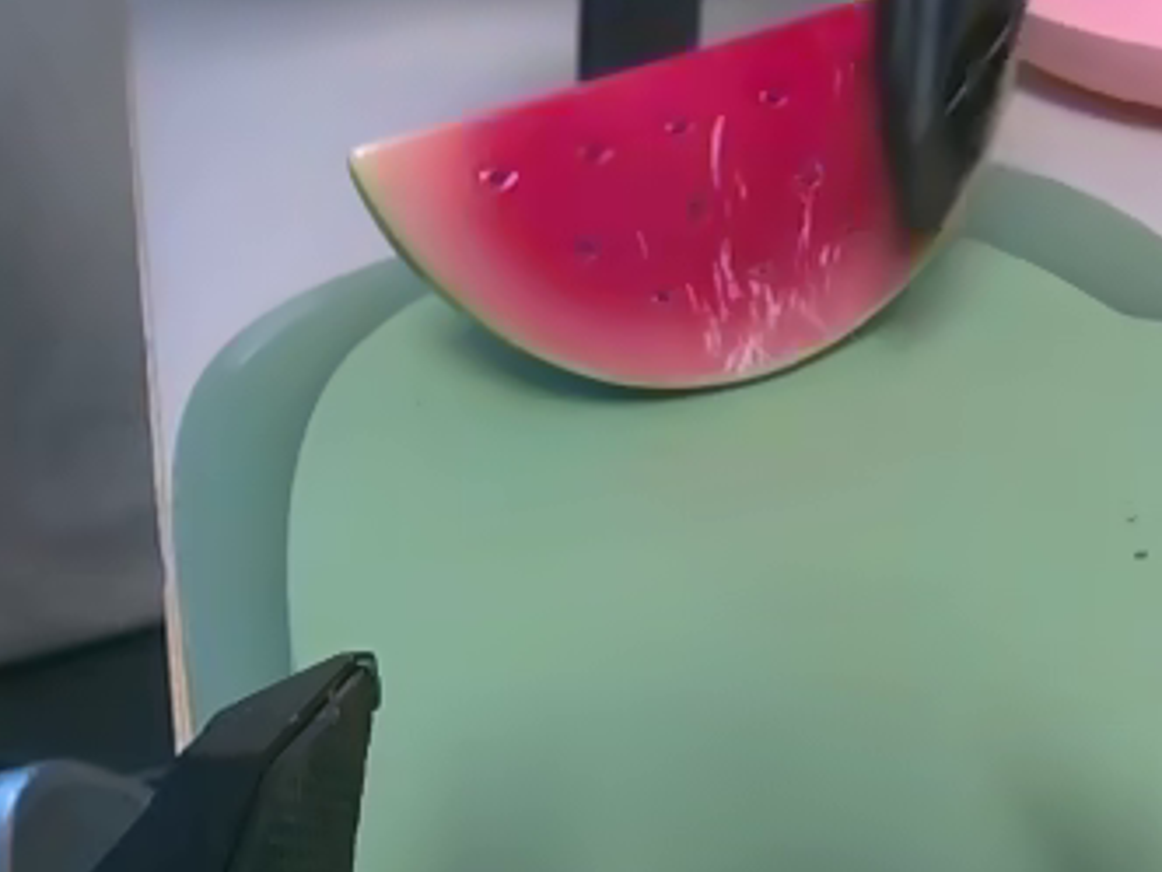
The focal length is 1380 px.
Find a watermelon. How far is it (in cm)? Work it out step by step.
Location: (673, 218)
Edges: (607, 79), (699, 388)
Size in the image = sqrt((699 - 607)^2 + (388 - 79)^2) = 322 px
Actual size ≈ 6.0 cm
Depth = focal length * actual size / size in the image = 1380 * 6.0 / 322 = 25.7 cm
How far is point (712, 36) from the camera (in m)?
0.419
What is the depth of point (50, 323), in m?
1.085
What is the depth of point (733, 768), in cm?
20.8
